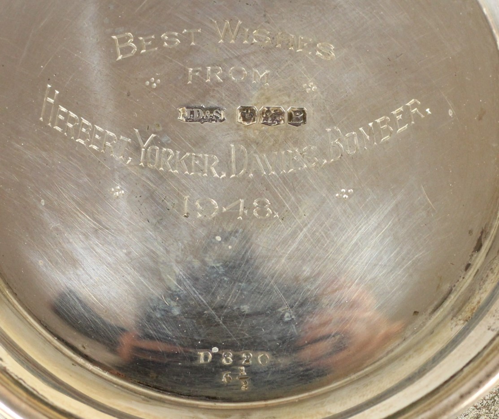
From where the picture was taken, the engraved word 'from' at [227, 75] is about 11.6 cm away.
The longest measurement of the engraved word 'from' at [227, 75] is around 1.3 cm.
